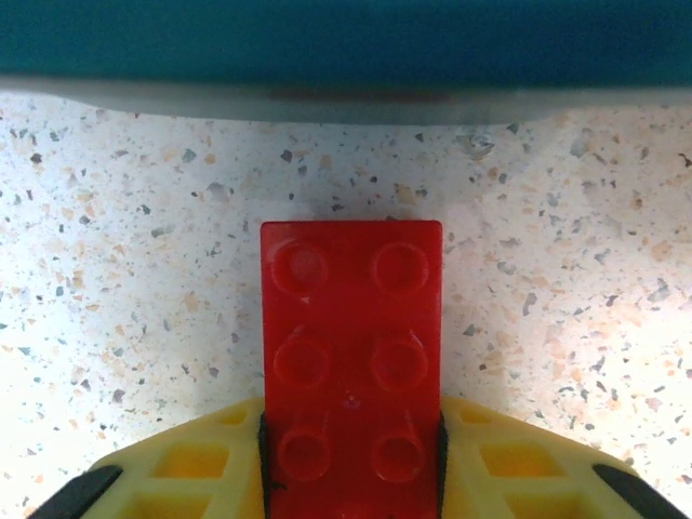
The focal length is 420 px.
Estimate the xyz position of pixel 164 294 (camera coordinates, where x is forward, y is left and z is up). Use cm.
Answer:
(9.6, 4.1, -0.7)

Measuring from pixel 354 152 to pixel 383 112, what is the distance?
1.0 cm

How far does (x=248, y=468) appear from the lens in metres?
0.065

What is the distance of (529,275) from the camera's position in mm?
90

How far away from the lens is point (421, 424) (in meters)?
0.078

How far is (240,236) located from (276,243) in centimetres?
2.0

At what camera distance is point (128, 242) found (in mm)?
95

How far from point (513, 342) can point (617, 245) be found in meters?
0.030

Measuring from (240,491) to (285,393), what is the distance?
0.067ft

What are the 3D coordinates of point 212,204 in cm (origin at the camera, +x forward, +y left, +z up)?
(9.3, 3.0, 1.3)

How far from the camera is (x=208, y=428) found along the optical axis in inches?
2.95

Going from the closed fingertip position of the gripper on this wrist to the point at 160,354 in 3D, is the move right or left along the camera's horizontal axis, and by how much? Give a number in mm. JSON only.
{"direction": "left", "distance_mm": 45}

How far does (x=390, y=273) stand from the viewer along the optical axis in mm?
75

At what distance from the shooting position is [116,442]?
0.328 feet

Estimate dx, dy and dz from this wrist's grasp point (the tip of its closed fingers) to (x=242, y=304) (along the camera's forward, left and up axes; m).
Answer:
(0.002, 0.025, 0.026)

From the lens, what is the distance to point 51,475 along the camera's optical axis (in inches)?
4.01

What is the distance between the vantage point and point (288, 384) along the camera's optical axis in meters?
0.075

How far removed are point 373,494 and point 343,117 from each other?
0.245ft

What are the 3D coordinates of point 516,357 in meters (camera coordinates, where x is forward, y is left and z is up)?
(0.092, -0.037, -0.020)

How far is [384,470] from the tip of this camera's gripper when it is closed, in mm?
17

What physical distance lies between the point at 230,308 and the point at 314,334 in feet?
0.090

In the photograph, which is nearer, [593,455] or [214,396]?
[593,455]

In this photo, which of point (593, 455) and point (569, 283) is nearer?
point (593, 455)
